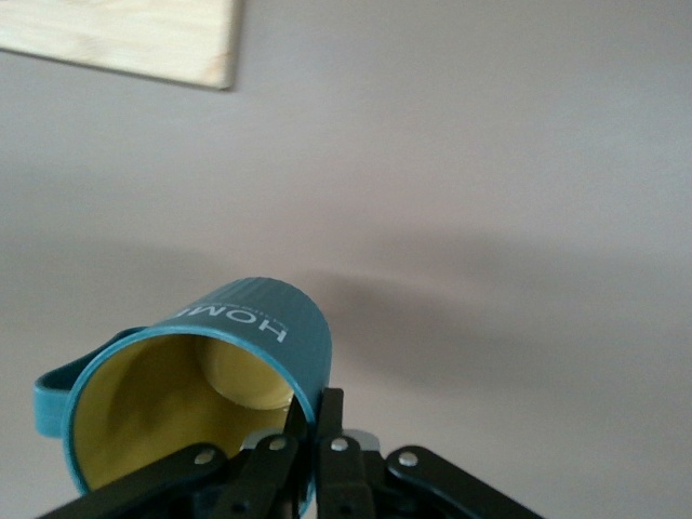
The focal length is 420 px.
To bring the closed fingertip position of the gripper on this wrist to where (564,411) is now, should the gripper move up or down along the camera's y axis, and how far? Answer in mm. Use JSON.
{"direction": "down", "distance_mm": 75}

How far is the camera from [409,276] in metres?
0.347

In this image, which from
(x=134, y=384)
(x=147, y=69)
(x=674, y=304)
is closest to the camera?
(x=134, y=384)

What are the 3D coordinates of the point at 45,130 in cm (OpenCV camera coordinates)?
(-24.1, -10.4, 32.9)

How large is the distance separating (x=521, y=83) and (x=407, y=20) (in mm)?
96

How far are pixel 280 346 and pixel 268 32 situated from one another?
258 mm

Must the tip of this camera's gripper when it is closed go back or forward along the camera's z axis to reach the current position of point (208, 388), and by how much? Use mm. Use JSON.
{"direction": "forward", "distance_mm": 60}

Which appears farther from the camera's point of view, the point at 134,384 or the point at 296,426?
the point at 134,384

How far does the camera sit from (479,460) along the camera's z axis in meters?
0.389

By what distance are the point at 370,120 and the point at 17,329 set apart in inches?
14.23

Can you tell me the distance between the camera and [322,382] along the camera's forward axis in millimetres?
162

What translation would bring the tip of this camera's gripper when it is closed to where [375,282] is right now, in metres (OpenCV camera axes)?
(0.033, -0.042, 0.186)

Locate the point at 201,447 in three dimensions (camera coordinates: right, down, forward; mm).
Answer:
(-40, 51, 113)

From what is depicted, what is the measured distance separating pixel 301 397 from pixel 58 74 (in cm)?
33.5

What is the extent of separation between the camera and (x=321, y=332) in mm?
196

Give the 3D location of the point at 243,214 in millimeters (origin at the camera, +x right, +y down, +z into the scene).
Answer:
(-85, -38, 340)

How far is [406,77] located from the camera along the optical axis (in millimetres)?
309

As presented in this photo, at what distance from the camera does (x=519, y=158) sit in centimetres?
32.0

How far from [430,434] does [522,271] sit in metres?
0.170

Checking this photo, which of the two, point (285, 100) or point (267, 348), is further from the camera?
point (285, 100)

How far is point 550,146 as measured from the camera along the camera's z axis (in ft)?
1.040

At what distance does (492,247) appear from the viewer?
1.109 feet

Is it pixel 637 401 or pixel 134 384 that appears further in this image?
pixel 637 401

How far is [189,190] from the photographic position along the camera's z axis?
33.7 cm

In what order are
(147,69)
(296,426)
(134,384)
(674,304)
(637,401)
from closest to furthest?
(296,426)
(134,384)
(147,69)
(674,304)
(637,401)

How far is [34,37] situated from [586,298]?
47.8 centimetres

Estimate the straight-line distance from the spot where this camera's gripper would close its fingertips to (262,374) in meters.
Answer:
0.075
